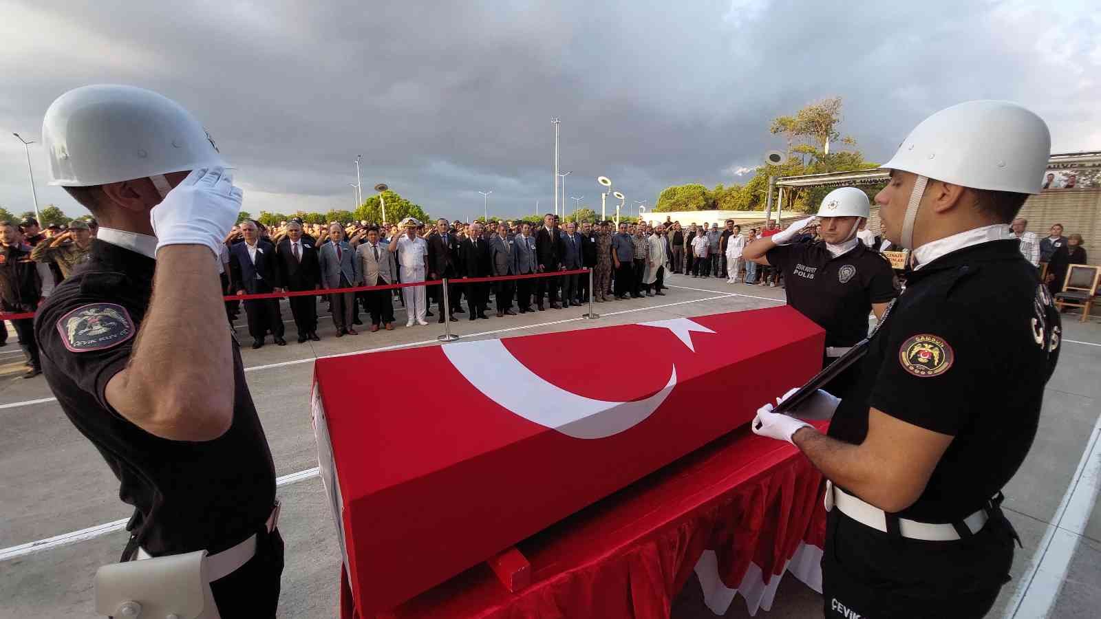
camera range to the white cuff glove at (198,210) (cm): 87
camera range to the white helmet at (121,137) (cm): 88
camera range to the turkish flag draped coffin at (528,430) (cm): 107
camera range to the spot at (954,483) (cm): 94
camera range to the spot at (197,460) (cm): 97
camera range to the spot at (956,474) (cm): 94
